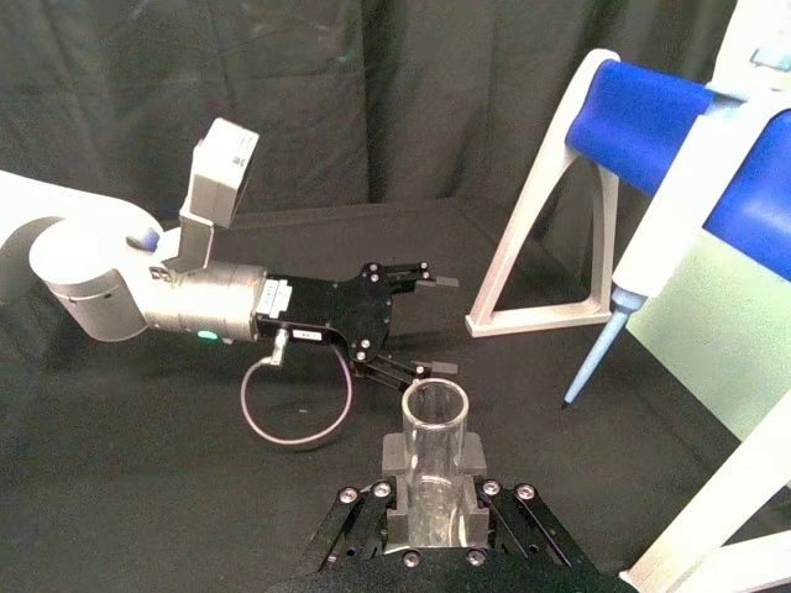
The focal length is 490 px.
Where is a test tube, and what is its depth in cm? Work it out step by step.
Pixel: (435, 407)
Endpoints: (408, 462), (461, 462)
Span in the image = 461 - 408 = 53 px
Physical span ≈ 1.5 cm
Distance from the camera = focal length · physical span / span in the image = 490 · 1.5 / 53 = 13.9 cm
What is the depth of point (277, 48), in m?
0.624
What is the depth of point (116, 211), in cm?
36.1
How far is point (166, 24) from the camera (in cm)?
59.3
